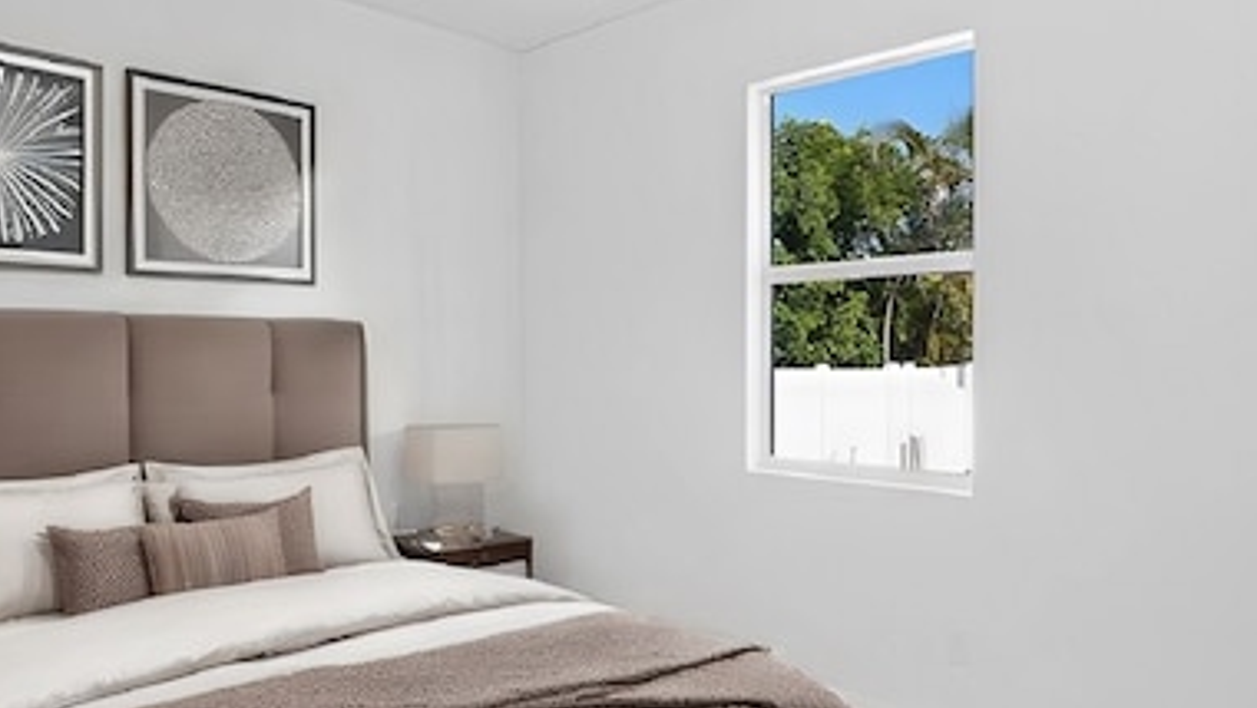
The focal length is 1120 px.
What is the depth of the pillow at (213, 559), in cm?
305.8
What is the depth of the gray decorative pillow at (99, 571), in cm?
291.8
